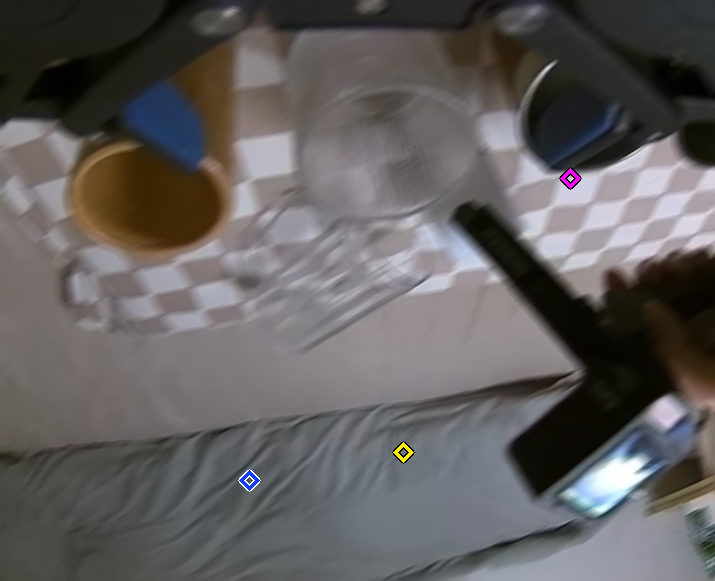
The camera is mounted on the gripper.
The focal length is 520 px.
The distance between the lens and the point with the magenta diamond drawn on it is 39.8 centimetres.
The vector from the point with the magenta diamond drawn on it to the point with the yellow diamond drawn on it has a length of 73.7 centimetres.
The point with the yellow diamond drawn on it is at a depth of 100.0 centimetres.
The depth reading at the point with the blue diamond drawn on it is 101.7 centimetres.
